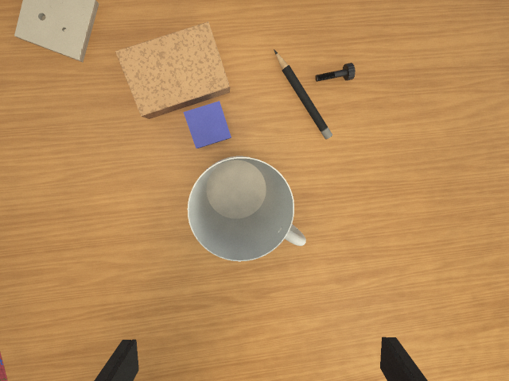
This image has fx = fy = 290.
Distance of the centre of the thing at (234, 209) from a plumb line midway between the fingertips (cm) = 2
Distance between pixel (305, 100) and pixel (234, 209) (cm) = 16
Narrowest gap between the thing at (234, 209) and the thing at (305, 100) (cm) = 9
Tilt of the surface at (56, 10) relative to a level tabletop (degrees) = 0
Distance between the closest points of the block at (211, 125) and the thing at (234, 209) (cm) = 2
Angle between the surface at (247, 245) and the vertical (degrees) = 2
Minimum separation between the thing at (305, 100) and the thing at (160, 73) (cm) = 6
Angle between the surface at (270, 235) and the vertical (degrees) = 2
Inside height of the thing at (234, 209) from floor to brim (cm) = 12
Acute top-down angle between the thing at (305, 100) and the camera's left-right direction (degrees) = 55
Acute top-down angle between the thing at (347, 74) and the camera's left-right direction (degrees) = 12
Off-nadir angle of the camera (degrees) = 11
